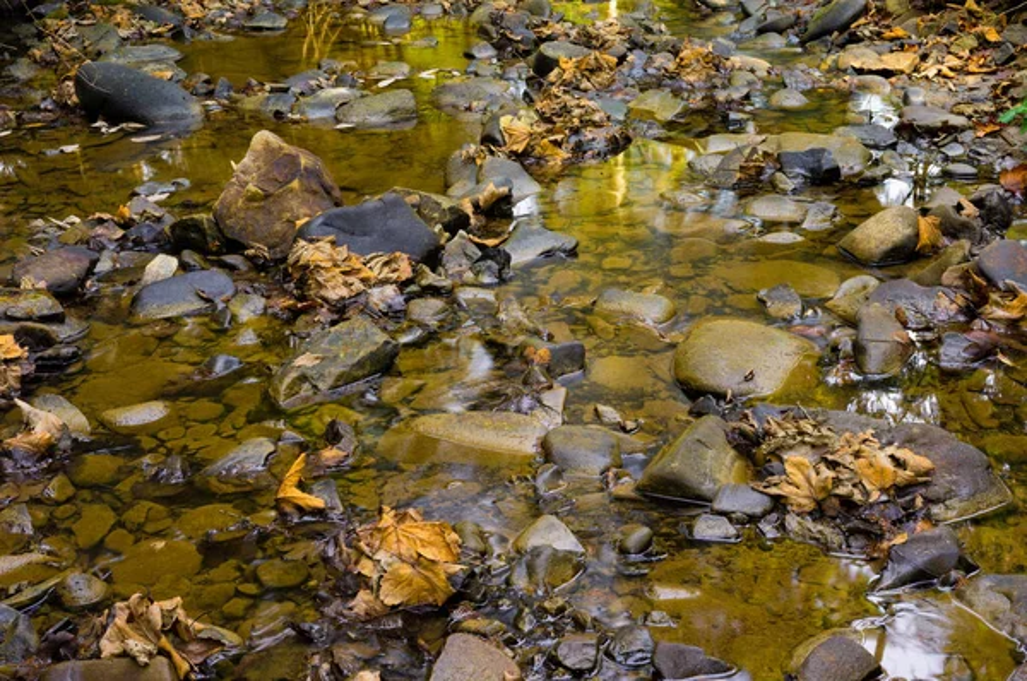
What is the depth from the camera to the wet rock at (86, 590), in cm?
343.2
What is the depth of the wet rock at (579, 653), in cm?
305.5
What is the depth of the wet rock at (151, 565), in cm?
362.1
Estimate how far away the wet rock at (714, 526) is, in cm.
363.9
